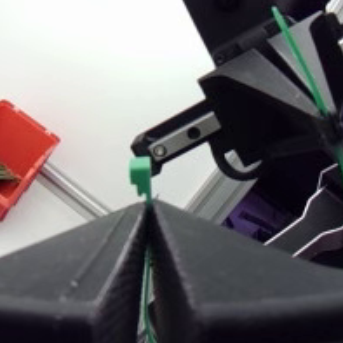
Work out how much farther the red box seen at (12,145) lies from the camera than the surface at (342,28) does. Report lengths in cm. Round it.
55

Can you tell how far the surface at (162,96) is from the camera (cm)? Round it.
81

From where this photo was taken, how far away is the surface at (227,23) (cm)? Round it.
20

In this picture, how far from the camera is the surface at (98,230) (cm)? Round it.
8

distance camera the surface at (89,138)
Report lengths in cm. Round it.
84

